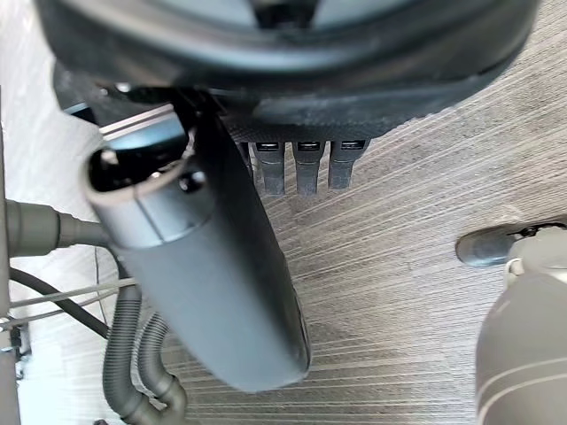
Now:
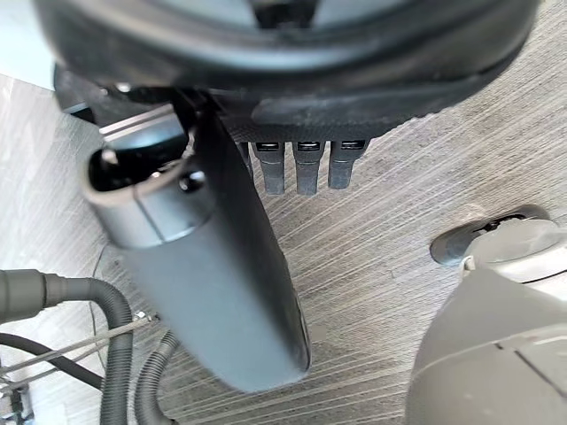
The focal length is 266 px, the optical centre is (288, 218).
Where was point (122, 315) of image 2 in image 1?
hidden
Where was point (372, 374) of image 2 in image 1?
[372, 361]
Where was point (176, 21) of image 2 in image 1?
on the gripper
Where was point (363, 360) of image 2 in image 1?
[365, 347]
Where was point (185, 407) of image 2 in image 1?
[181, 365]
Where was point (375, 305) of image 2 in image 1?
[386, 294]
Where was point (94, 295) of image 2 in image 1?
[106, 242]
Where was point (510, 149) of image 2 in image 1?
[561, 153]
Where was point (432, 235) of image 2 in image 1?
[460, 233]
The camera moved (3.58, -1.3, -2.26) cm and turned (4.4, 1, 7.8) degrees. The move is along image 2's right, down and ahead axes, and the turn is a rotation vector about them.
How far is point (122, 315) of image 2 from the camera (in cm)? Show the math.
Match in image 1: hidden, so can't triangulate
Depth by eye: about 50.2 cm
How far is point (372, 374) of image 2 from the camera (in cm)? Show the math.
Match in image 1: (372, 361)
Lens distortion: small
Without the rotation = (372, 361) rotated by (-4.4, -1, -7.8) degrees = (391, 374)
Parallax in x = 391 - 372 = 19 px
Pixels from centre = 391 - 288 = 103 px
Depth = (focal length * move right - pixels from centre * move ahead) / parallax = (266 * 3.58 - 103 * (-2.26)) / 19 = (952.28 - (-232.78)) / 19 = 1185.06 / 19 = 62.4 cm
